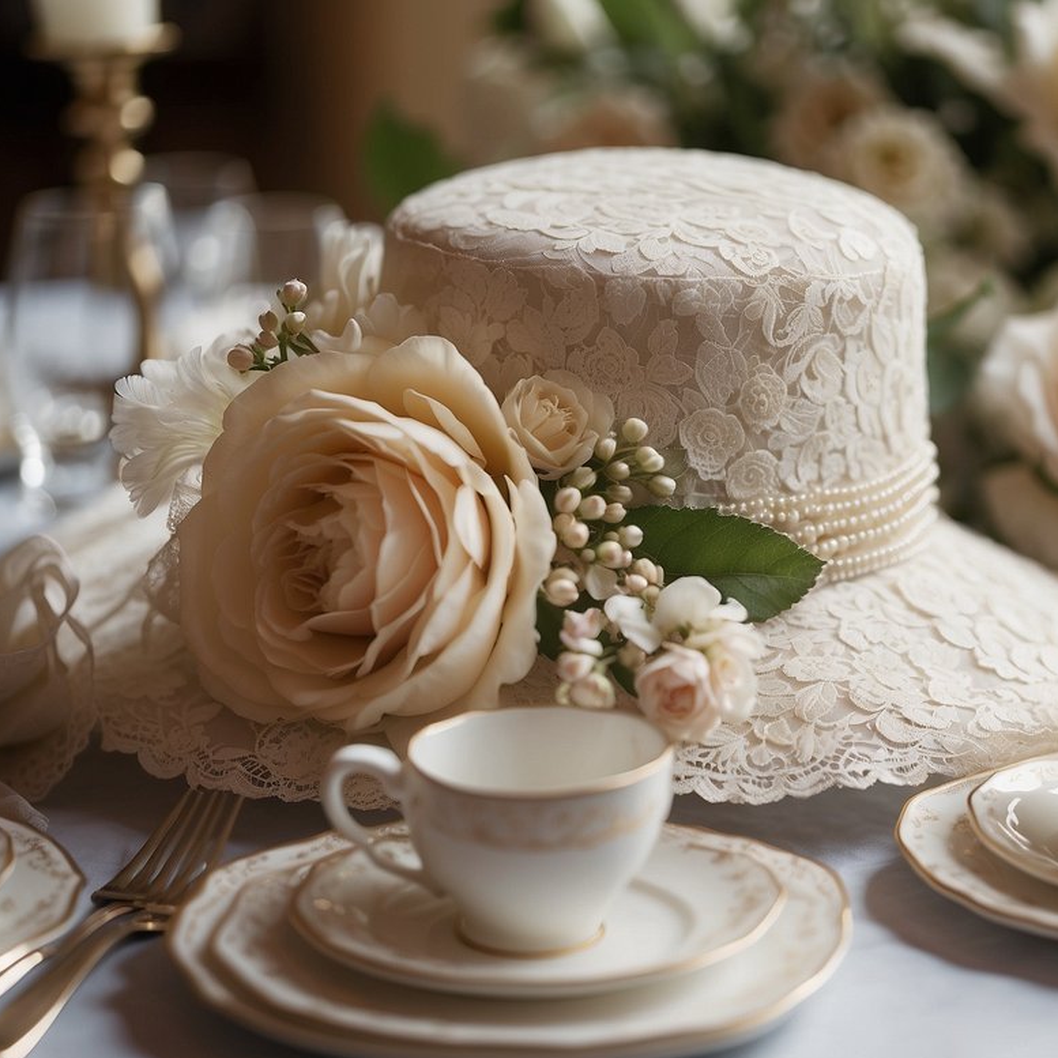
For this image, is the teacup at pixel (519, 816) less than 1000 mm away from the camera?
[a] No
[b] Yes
[b]
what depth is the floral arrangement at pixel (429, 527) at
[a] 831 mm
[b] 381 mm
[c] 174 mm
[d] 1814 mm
[a]
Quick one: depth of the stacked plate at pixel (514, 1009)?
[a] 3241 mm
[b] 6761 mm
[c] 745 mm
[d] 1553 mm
[c]
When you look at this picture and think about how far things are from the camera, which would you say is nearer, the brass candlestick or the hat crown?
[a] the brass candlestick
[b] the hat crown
[b]
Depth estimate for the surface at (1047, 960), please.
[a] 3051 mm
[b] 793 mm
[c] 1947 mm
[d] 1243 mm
[b]
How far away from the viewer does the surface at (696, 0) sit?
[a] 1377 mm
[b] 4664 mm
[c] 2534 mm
[a]
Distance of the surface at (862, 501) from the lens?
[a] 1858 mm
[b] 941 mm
[b]
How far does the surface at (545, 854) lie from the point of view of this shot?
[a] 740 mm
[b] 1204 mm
[a]
